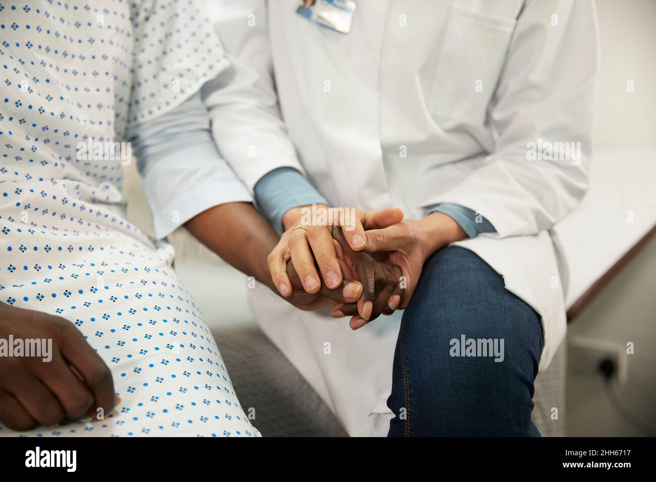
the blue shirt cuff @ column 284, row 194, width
about 0.089m
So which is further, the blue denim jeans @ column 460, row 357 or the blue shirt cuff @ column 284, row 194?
the blue shirt cuff
